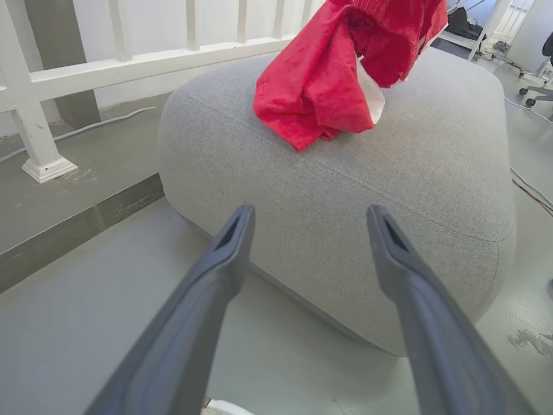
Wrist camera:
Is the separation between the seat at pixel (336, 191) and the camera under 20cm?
No.
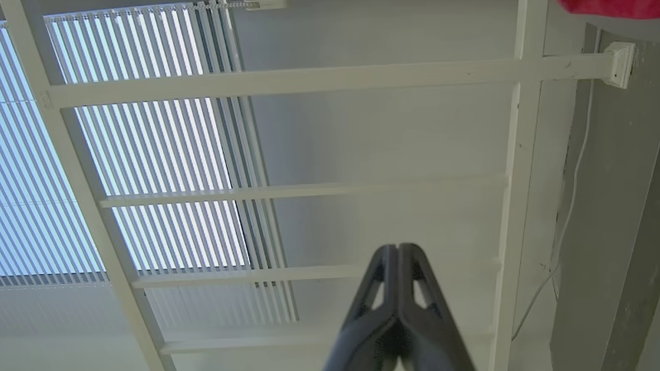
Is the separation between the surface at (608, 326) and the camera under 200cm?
Yes.
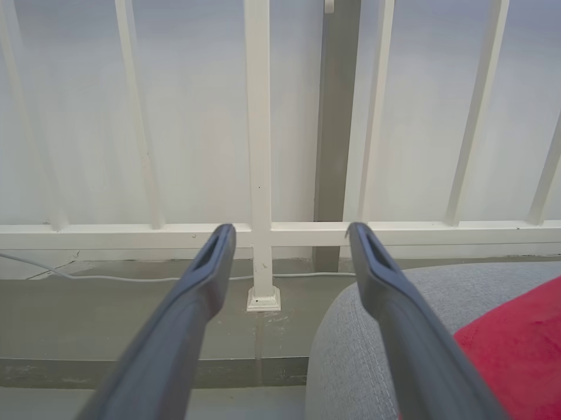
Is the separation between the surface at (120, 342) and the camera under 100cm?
Yes.
